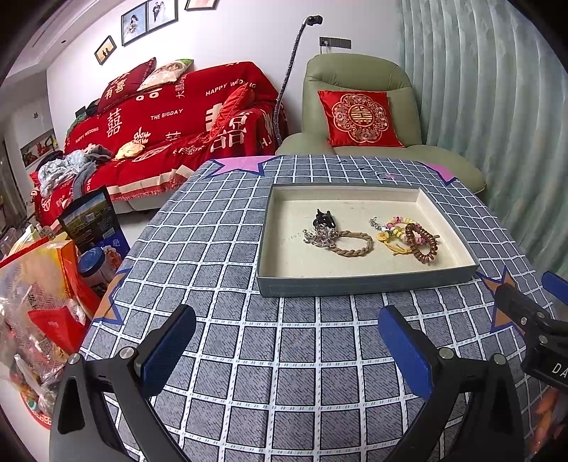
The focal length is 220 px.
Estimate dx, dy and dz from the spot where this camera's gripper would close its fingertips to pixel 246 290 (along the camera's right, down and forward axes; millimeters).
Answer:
(-47, 20, 120)

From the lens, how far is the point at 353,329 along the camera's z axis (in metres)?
0.204

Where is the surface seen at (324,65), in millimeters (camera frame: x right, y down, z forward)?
(236, -1107, 1023)

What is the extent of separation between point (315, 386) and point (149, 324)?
0.197 metres

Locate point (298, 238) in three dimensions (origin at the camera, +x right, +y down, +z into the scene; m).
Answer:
(0.017, -0.007, 0.310)

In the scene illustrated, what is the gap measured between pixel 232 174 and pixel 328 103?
86.1 cm

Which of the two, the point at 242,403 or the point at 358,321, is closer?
the point at 242,403

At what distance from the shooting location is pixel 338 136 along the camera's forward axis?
100.8cm

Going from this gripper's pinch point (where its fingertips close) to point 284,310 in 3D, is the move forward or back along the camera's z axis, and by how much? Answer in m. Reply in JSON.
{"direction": "forward", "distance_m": 0.097}

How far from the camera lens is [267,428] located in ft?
0.444

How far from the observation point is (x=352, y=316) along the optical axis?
215mm

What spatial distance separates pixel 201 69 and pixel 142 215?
4.290ft

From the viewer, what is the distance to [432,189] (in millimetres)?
431

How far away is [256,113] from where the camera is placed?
2.937 ft

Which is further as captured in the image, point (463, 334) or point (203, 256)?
point (203, 256)

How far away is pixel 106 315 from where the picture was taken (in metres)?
0.210

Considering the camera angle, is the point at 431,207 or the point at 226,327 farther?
the point at 431,207

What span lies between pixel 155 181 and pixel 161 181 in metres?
0.050

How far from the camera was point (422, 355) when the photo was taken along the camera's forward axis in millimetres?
62

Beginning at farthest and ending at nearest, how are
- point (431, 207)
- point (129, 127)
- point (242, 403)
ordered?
point (129, 127), point (431, 207), point (242, 403)

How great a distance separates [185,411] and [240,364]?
2.97 inches

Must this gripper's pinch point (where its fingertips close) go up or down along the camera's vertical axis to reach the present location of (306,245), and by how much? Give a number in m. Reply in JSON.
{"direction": "up", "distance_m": 0.032}

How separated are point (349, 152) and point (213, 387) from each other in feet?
3.371

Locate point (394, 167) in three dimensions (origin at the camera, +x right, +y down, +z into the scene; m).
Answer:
(0.293, -0.206, 0.520)

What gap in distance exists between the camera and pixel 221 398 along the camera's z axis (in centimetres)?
15.6

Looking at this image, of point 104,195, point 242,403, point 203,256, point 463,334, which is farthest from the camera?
point 104,195

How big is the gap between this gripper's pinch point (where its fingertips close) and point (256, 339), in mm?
100
